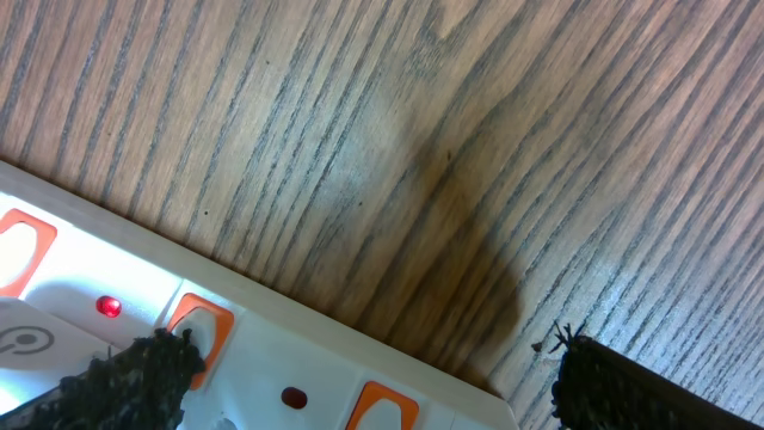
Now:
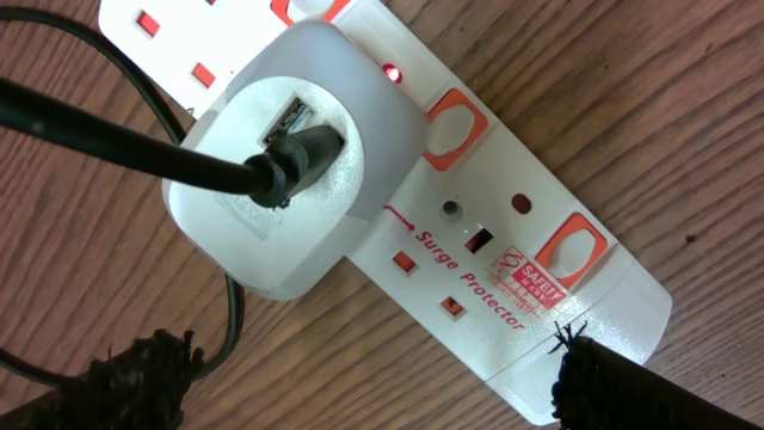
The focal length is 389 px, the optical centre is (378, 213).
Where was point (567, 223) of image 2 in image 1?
[361, 398]
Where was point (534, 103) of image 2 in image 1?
[306, 260]
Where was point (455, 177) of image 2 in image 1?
[211, 391]
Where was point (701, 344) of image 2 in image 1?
out of view
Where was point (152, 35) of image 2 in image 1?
out of view
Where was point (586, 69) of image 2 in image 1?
[341, 212]
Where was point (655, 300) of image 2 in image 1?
out of view
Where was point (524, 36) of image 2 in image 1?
[267, 200]
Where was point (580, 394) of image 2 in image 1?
on the gripper
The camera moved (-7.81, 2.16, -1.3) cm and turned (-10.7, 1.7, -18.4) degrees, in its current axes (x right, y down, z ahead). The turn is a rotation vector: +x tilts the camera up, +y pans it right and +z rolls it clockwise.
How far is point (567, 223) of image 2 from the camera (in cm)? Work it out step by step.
Match in image 1: (361, 398)
Lens distortion: small
Without the rotation = (361, 398) rotated by (10.7, -1.7, 18.4) degrees = (308, 302)
Parallax in x = 308 - 567 = -259 px
Pixels from centre = 308 - 378 = -70 px
Depth = (focal length * move right - pixels from centre * move ahead) / parallax = (389 * (-7.81) - (-70) * (-1.3)) / (-259) = (-3038.09 - 91) / (-259) = -3129.09 / (-259) = 12.1 cm
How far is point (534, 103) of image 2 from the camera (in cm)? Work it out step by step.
Match in image 1: (306, 260)
Lens distortion: small
Without the rotation = (306, 260) rotated by (10.7, -1.7, 18.4) degrees = (294, 161)
Parallax in x = 294 - 534 = -240 px
Pixels from centre = 294 - 378 = -84 px
Depth = (focal length * move right - pixels from centre * move ahead) / parallax = (389 * (-7.81) - (-84) * (-1.3)) / (-240) = (-3038.09 - 109.2) / (-240) = -3147.29 / (-240) = 13.1 cm
